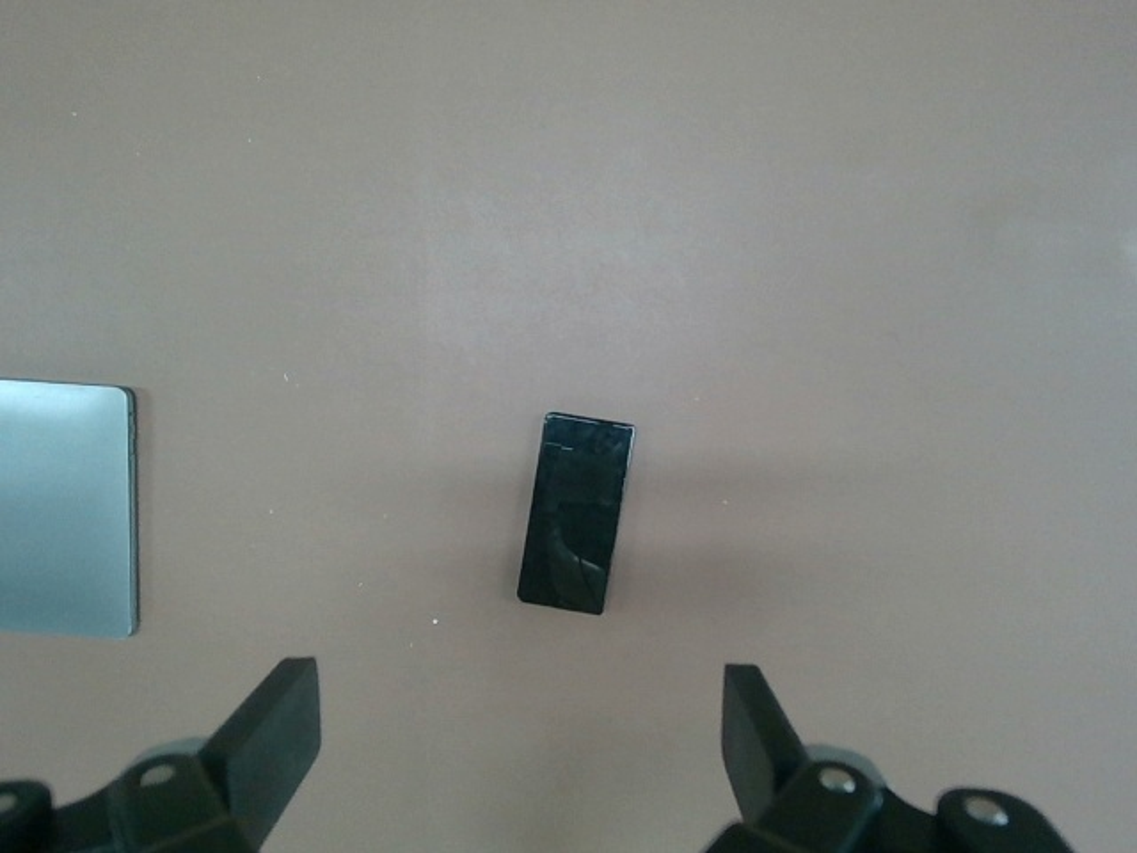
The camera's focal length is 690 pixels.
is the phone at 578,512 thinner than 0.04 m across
no
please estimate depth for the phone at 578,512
55.2 cm
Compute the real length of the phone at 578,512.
15.7 cm
